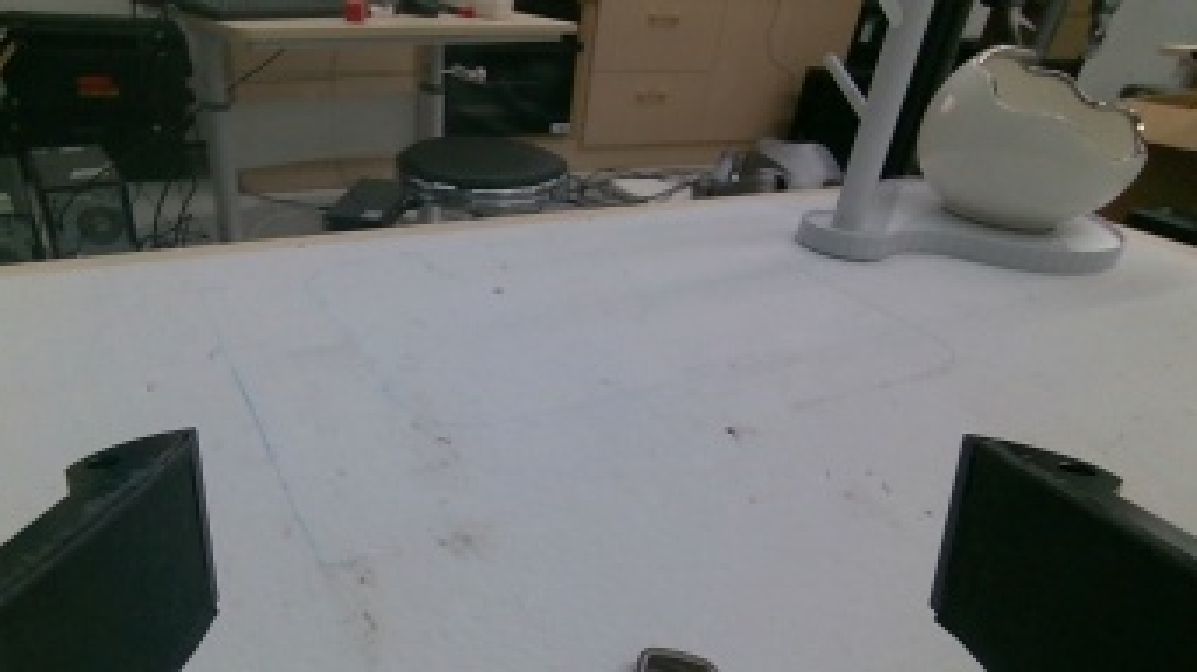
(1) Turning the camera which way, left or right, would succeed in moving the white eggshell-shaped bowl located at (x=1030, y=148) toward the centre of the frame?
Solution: Right
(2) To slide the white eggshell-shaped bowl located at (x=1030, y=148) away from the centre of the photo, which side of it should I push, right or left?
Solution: Left
